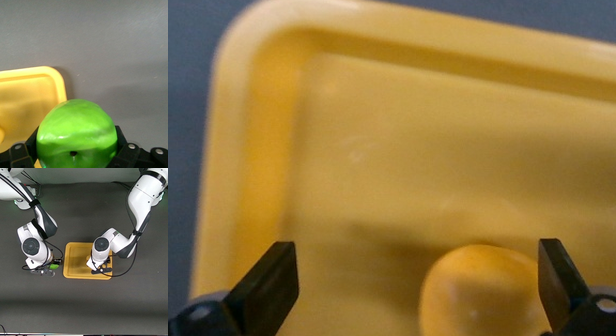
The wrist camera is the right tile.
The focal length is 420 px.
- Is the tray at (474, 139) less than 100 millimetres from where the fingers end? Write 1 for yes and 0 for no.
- 1
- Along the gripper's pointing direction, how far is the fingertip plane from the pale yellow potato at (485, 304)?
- 0.028 metres.
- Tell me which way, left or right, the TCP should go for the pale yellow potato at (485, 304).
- Right.
